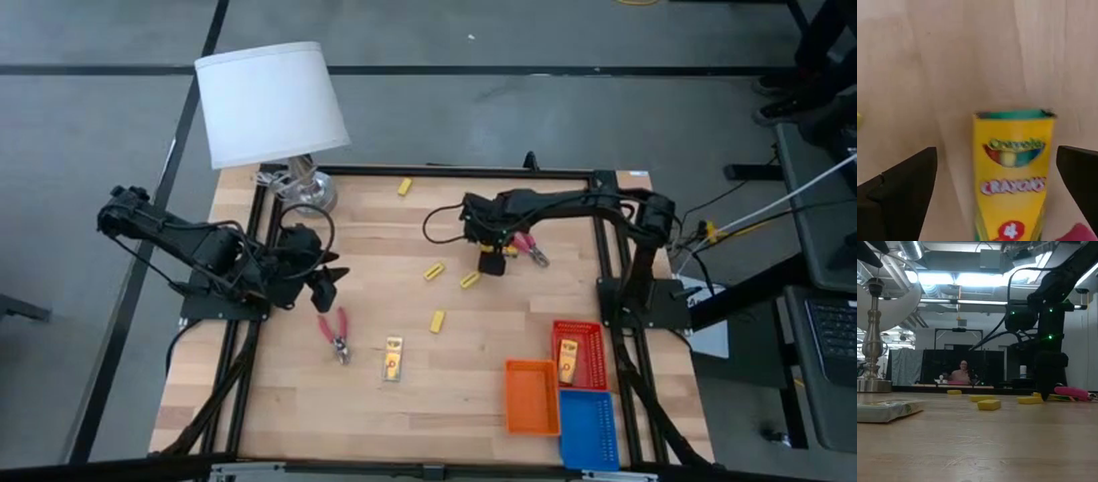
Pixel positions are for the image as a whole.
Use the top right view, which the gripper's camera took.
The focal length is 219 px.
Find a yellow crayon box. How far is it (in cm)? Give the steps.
Position in the image: (1013, 175)
Edges: (973, 174), (1047, 174)
Span in pixels = 1047 - 973 = 74 px
Real span ≈ 3.3 cm
Distance from the camera = focal length · real span / span in pixels = 219 · 3.3 / 74 = 9.8 cm
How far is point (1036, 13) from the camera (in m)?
0.10
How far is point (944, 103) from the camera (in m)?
0.10
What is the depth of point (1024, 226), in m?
0.10
